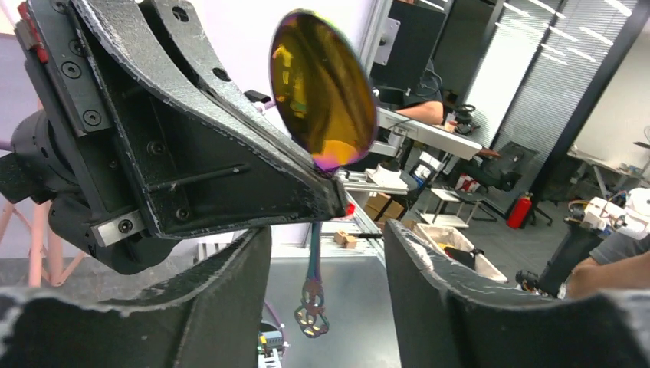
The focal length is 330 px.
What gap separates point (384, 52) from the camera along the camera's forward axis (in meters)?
0.91

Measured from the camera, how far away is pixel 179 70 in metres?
0.14

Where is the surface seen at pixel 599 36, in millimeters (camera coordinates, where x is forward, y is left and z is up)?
(2790, -2293, 1265)

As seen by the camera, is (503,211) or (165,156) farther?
(503,211)

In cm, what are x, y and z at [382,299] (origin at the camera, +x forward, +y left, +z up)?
(82.2, -13.1, -28.4)

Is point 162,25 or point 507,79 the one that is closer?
point 162,25

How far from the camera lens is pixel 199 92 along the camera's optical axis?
0.13 m

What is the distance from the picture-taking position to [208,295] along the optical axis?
0.07 m

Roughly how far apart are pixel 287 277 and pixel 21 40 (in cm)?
74.2

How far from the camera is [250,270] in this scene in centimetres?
10.8

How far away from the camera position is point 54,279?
58.7cm

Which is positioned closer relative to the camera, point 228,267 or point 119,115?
point 228,267

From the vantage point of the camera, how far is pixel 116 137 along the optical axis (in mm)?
136

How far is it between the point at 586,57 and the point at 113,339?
3790 millimetres

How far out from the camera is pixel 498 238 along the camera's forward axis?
2.75 metres

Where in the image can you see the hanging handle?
(313, 307)

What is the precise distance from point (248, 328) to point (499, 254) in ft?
9.13

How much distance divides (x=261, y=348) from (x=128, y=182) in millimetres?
558
